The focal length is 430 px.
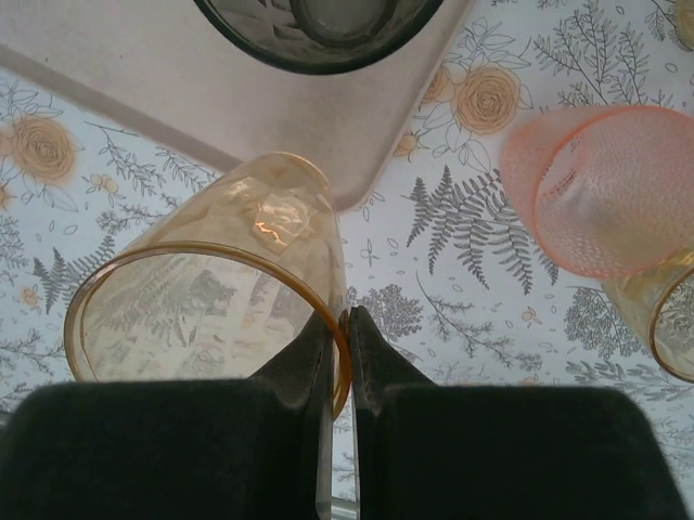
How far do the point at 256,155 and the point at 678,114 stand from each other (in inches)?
8.64

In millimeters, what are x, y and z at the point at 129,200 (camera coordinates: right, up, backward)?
(-153, 40, -296)

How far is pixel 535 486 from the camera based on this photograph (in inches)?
1.19

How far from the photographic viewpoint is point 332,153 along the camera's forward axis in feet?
0.896

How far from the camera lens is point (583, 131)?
0.566 feet

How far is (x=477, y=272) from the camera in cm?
30.6

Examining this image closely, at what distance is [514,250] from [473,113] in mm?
100

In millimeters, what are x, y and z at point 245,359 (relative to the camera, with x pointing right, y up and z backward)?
(-40, -39, -164)

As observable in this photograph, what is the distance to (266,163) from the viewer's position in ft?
0.827

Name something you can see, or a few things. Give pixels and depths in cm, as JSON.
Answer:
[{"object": "translucent orange plastic tumbler", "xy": [207, 294], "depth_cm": 18.3}, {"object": "flat pale pink rectangular tray", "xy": [120, 60], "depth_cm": 25.6}]

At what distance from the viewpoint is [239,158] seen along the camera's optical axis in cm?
27.7

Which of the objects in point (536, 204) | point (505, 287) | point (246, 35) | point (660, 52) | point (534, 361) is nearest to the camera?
point (246, 35)

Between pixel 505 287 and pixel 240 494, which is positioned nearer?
pixel 240 494

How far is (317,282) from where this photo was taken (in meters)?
0.125

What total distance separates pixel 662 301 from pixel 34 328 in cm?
43.4

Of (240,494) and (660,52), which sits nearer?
(240,494)

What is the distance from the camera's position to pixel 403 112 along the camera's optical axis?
0.857 ft

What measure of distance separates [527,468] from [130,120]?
0.993 feet
